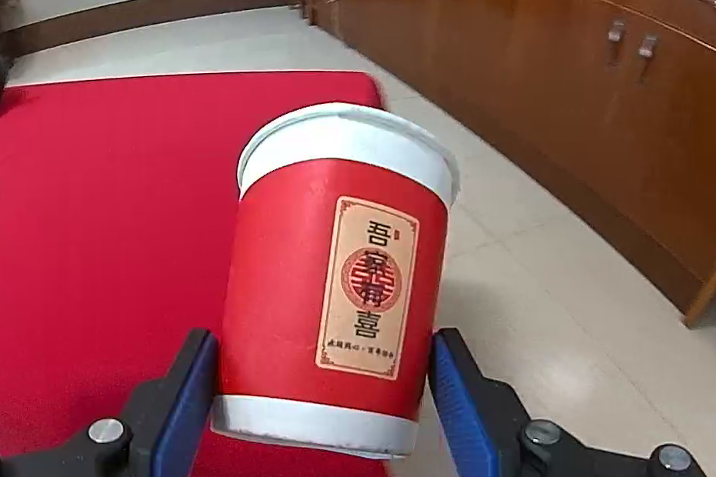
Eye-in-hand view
**Question:** With the gripper fingers opening to 8cm, is the red cup at (348, 191) too wide to fit between them?
A. No
B. Yes
**Answer:** A.

**Question:** If the cloth at (100, 255) were picked up and set down at the red cup at (348, 191), which way would it have moved across the image: left or right?
A. left
B. right
**Answer:** B.

**Question:** Does moving the red cup at (348, 191) to where the cloth at (100, 255) is mean moving it farther from the camera or closer to the camera?
A. closer
B. farther
**Answer:** B.

